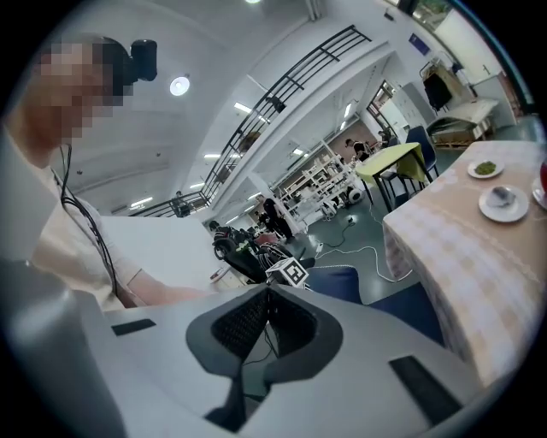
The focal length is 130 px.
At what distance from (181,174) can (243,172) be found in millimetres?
3226

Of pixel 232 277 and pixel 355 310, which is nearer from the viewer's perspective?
pixel 355 310

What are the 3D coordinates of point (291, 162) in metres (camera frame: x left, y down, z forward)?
(-0.853, -2.293, 4.711)

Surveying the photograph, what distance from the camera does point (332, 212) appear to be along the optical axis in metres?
2.886

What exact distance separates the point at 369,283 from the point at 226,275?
7.012 ft

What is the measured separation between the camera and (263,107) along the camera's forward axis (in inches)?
112.39

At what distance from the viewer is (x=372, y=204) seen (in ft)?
6.566

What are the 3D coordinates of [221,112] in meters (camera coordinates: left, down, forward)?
(1.638, -3.694, 3.458)

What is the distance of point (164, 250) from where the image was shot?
6.080 ft

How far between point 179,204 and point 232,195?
1.960m

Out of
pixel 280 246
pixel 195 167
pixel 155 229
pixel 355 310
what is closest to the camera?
pixel 355 310

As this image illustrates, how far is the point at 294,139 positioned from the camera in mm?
3675

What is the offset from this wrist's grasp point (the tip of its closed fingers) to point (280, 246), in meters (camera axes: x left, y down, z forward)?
(-0.114, 0.203, 1.146)

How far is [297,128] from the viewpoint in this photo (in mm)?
3092

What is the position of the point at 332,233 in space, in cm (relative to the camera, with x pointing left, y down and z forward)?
(-120.4, 23.4, 230.8)

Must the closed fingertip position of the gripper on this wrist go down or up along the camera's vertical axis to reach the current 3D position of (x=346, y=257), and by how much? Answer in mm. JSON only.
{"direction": "down", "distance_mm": 414}

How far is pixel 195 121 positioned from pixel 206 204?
3.030m

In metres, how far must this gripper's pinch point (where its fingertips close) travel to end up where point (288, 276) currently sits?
0.215

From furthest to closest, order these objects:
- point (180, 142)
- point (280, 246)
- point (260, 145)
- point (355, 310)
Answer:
point (180, 142) > point (260, 145) > point (280, 246) > point (355, 310)

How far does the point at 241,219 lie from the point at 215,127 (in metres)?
3.928

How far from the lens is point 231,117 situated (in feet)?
12.503

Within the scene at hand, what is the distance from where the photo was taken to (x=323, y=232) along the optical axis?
2.650 m

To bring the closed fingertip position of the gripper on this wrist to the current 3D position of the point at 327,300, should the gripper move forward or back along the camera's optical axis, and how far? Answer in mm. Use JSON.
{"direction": "back", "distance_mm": 33}

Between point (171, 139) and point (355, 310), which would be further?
point (171, 139)

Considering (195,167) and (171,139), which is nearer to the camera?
(171,139)

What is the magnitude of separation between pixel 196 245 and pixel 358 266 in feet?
9.153

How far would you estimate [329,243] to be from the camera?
2092 mm
